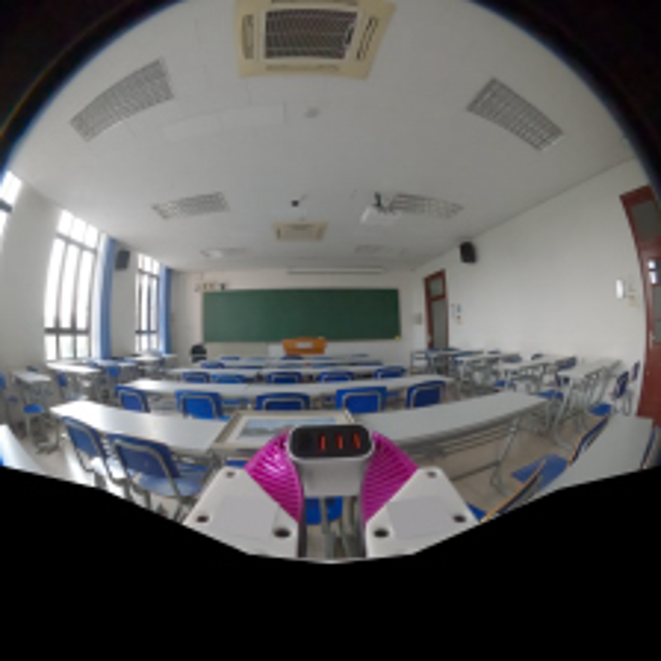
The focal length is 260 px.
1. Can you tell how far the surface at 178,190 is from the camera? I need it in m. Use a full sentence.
The distance from the camera to the surface at 178,190 is 2.48 meters.
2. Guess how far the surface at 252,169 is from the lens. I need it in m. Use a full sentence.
The camera sees the surface at 252,169 at a depth of 2.41 meters.
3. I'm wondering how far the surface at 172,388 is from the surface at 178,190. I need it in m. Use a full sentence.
A string stretched from the surface at 178,190 to the surface at 172,388 would measure 2.42 meters.
